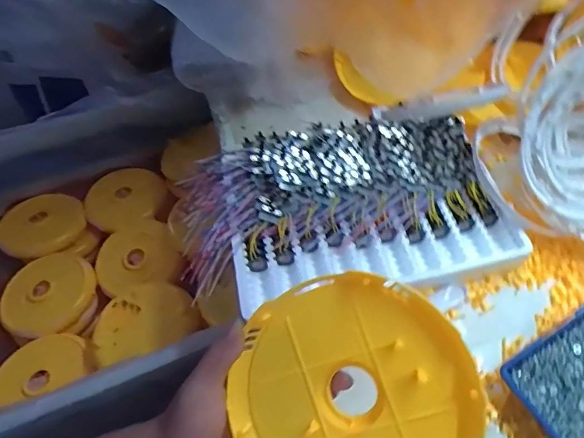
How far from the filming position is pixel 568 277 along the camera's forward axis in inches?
18.93

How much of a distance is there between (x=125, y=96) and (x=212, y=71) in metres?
0.47

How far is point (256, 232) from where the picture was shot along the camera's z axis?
0.52 meters

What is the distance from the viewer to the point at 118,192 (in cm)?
104.2

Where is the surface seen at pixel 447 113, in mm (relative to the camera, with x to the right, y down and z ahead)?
(223, -152, 592)

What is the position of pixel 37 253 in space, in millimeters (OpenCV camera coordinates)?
(-545, 75, 965)

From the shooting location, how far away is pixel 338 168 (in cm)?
55.5

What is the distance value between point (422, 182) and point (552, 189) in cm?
15.5

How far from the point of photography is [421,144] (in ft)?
1.86

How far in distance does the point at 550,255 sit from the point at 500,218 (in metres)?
0.07

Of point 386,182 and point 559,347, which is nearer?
point 559,347

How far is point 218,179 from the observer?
0.58 metres

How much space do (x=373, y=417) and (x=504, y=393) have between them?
0.20 m

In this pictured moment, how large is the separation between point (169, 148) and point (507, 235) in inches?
31.23

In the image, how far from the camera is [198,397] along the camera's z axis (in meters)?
0.31

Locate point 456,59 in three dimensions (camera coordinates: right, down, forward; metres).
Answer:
(0.246, -0.238, 0.614)

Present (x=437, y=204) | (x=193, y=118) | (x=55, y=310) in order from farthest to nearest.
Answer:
(x=193, y=118), (x=55, y=310), (x=437, y=204)

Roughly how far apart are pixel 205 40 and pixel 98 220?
584mm

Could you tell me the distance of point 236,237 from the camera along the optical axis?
0.52 meters

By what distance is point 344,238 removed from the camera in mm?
517

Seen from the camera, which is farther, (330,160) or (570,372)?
(330,160)

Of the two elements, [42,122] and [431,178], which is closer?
[431,178]

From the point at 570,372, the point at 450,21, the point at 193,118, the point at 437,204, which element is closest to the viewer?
the point at 570,372
